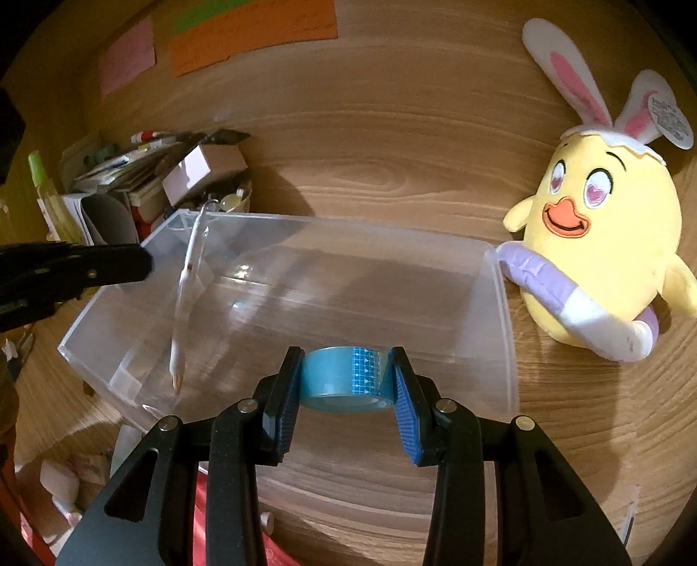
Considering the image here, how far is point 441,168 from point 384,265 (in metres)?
0.136

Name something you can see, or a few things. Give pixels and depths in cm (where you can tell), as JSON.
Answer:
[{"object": "clear plastic bin", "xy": [500, 314]}, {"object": "thin clear tube-like bottle", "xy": [181, 299]}, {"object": "wooden table", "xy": [392, 144], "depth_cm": 23.5}, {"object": "blue tape roll", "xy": [346, 376], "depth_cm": 9.1}]

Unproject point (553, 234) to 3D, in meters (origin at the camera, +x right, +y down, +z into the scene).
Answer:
(0.146, -0.038, 0.143)

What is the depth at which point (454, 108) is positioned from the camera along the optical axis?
192mm

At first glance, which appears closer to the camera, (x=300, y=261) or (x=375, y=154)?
(x=300, y=261)

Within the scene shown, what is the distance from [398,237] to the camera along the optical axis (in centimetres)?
16.8

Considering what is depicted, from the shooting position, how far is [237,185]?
0.885 ft

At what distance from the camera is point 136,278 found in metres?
0.117

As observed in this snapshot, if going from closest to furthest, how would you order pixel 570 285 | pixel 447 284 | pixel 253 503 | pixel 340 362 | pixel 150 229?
pixel 253 503, pixel 340 362, pixel 570 285, pixel 447 284, pixel 150 229

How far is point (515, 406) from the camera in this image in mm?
83

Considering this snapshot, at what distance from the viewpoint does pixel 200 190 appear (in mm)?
246

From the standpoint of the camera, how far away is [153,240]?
0.180 meters

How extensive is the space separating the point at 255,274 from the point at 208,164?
0.398 ft

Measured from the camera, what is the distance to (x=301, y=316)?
0.706 ft

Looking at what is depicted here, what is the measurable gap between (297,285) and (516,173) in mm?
244

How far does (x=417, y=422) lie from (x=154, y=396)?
0.200 meters

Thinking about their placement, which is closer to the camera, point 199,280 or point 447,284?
point 447,284

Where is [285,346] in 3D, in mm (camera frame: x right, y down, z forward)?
(-43, 43, 196)
